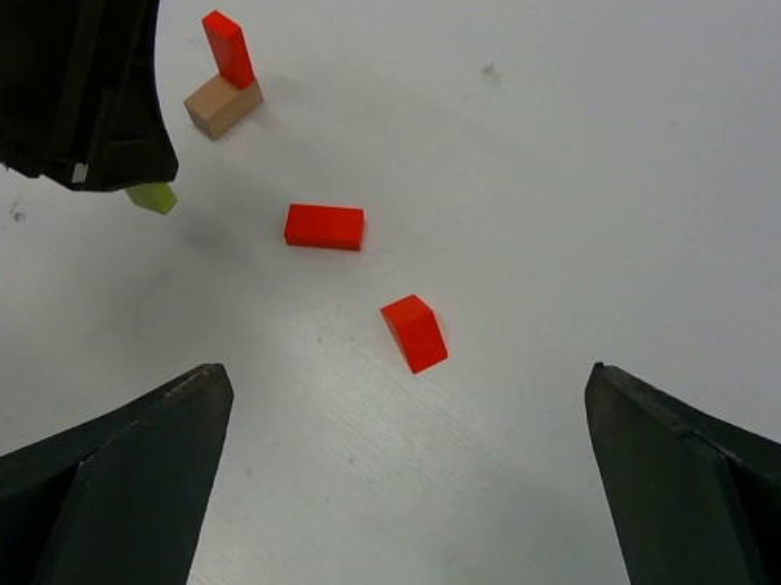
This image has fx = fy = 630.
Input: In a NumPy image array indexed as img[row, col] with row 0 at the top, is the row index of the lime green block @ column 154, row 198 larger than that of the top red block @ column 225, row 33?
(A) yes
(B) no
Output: A
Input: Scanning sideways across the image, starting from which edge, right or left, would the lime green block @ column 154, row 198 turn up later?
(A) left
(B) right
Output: B
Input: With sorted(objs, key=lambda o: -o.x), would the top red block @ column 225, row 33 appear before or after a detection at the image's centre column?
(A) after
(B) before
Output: A
